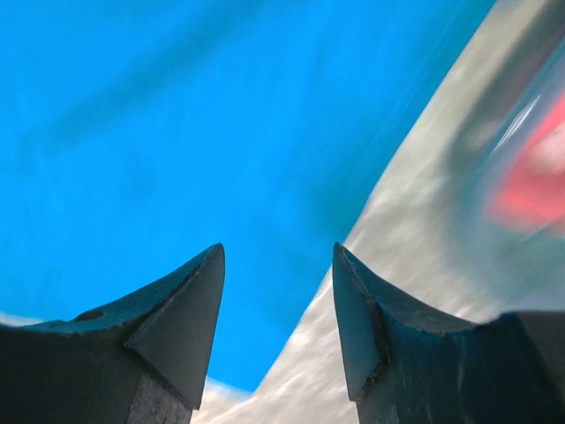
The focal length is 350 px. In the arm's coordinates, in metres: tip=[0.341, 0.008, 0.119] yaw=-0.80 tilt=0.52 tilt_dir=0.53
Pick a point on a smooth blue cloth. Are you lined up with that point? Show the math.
Smooth blue cloth: at (171, 127)
Spot straight below the gripper: (263, 182)
Error right in the picture ≈ -0.059 m
Error up in the picture ≈ 0.040 m
Picture right, in the arm's axes = (cos(yaw), sin(yaw)) = (cos(-0.80), sin(-0.80)) = (0.697, -0.717)
Picture up, in the arm's axes = (-sin(yaw), cos(yaw)) = (0.717, 0.697)
Move = error right × picture right + error up × picture up = -0.059 × (0.697, -0.717) + 0.040 × (0.717, 0.697) = (-0.012, 0.070) m
Target = tip + move = (0.341, 0.008) + (-0.012, 0.070) = (0.329, 0.078) m
Length of the move = √((-0.012)² + 0.070²) = 0.071 m
Lined up (within 0.02 m)? 0.071 ≥ 0.02, so no
